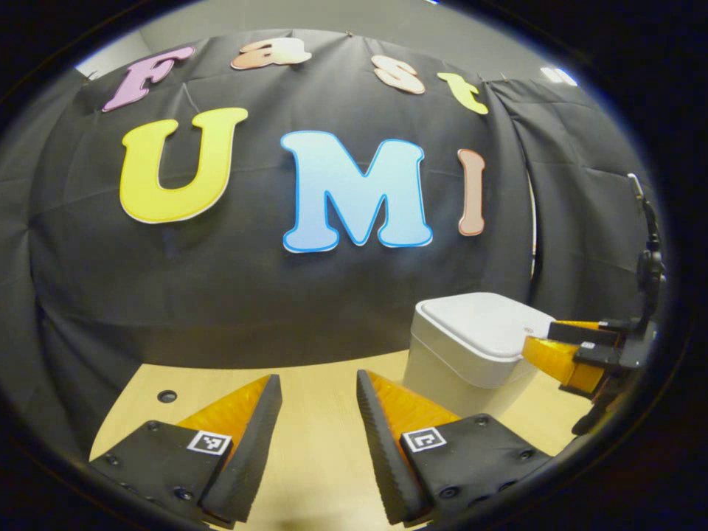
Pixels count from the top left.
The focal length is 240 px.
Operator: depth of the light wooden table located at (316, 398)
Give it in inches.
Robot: 18.8
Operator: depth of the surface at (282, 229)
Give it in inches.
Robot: 20.0
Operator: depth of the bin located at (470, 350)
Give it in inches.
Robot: 10.1
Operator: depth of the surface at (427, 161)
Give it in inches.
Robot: 24.2
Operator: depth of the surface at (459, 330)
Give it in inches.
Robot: 11.8
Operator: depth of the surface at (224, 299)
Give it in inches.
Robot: 19.4
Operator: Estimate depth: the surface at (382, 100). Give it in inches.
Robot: 21.6
